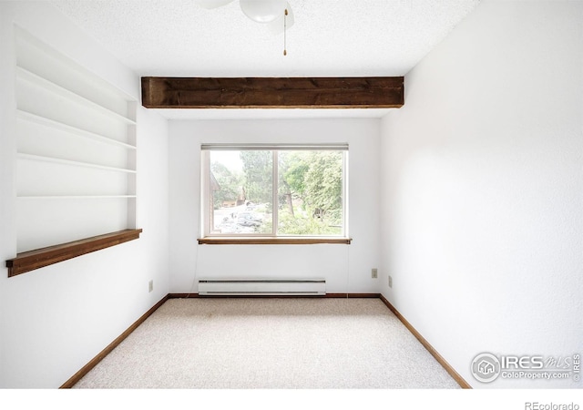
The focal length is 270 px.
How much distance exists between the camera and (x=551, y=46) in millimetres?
1220

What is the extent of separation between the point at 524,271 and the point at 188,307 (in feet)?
9.92

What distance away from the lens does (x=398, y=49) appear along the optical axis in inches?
86.7

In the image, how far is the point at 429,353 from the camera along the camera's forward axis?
2209mm

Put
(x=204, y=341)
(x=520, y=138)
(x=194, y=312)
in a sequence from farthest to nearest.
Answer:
(x=194, y=312) > (x=204, y=341) > (x=520, y=138)

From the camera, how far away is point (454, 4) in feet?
5.50

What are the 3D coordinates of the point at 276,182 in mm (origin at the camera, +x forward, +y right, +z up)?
(3461, -193, 286)

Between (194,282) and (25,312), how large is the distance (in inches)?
74.8

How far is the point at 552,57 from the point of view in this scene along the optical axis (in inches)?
47.9

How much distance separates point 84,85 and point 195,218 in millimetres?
1748

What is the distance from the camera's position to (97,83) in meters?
2.17

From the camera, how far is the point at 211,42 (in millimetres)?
2066

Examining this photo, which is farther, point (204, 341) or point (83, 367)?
point (204, 341)

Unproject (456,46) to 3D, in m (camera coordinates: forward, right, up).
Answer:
(1.87, 1.15, 1.09)

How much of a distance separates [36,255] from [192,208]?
6.21ft

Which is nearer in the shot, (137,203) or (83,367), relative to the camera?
(83,367)

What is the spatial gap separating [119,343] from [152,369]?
54 cm

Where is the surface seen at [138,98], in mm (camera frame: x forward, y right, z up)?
(2623, -1490, 1030)

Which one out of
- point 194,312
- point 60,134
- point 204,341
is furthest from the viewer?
point 194,312

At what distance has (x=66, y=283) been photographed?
1.80 m

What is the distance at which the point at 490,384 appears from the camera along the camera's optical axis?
5.15ft

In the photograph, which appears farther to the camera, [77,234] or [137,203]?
[137,203]

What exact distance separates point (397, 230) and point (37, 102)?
10.2 feet
